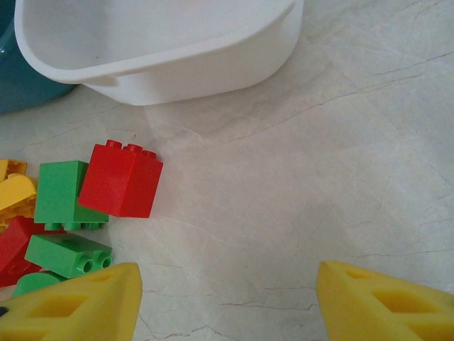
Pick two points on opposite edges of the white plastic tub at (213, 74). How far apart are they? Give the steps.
Actual size ≈ 14.5 cm
Edge pixels: (21, 52), (291, 52)
Size in the image = 291 - 21 = 270 px
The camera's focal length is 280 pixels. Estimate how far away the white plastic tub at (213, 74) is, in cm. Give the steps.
Depth = focal length * actual size / size in the image = 280 * 14.5 / 270 = 15.0 cm
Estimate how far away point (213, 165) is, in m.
0.177
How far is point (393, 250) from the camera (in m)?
0.140
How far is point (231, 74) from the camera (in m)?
0.148
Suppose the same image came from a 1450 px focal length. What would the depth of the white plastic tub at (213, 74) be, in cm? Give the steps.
Depth = focal length * actual size / size in the image = 1450 * 14.5 / 270 = 77.9 cm
